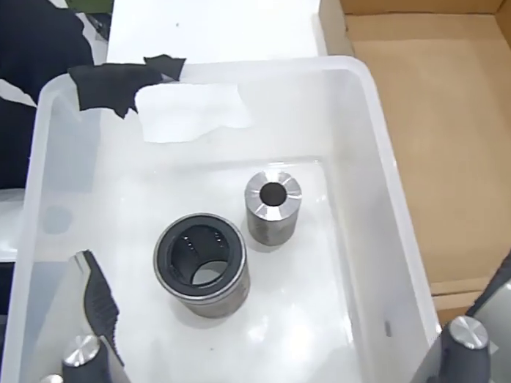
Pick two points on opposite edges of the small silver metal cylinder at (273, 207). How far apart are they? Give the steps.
Physical size ≈ 3.4 cm
Edge pixels: (246, 207), (299, 207)
Size in pixels = 299 - 246 = 53 px
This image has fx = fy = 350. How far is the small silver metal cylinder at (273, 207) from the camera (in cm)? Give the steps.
Depth = focal length * physical size / size in pixels = 350 * 3.4 / 53 = 22.5 cm
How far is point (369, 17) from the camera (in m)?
0.367
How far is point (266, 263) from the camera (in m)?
0.266
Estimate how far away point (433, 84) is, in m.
0.336
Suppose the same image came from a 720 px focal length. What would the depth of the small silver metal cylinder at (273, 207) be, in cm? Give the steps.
Depth = focal length * physical size / size in pixels = 720 * 3.4 / 53 = 46.2 cm
